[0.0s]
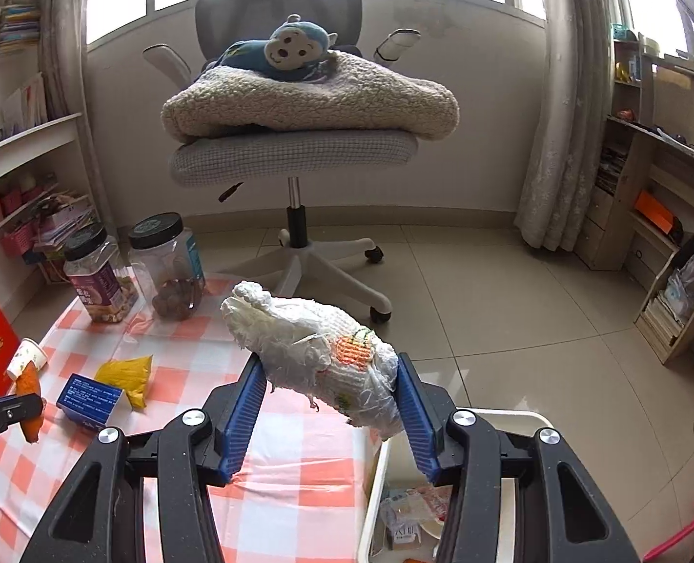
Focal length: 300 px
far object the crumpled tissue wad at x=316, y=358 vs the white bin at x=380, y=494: the white bin
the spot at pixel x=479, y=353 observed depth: 752 mm
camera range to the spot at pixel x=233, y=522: 214 mm
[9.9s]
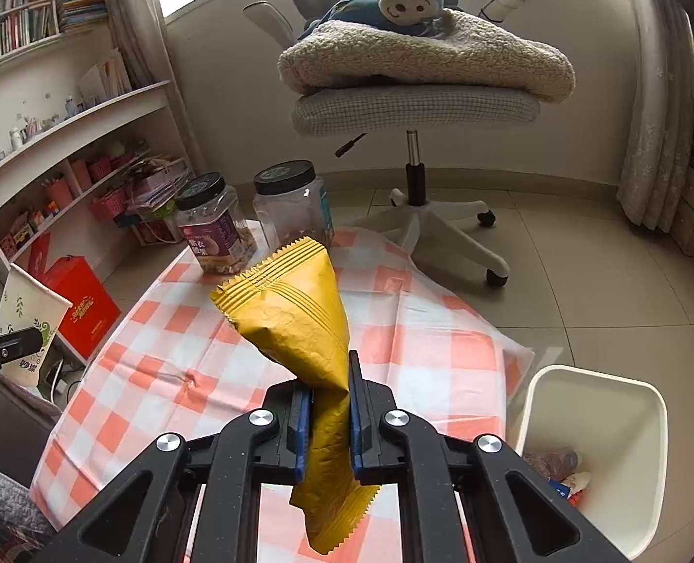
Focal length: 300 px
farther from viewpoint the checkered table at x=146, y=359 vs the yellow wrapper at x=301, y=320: the checkered table
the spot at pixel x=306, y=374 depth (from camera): 87 mm
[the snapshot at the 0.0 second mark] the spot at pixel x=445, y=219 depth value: 1366 mm
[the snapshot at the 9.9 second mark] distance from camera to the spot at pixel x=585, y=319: 620 mm
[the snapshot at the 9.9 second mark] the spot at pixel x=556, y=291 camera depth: 710 mm
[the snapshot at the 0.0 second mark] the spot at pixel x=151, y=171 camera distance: 1119 mm
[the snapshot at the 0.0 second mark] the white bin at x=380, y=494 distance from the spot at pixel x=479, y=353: 600 mm
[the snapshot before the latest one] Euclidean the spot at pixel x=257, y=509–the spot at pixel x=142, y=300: 453 mm
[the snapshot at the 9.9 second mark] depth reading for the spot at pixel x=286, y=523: 214 mm
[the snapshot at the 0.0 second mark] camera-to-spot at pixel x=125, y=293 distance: 459 mm
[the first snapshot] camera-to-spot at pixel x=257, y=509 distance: 229 mm
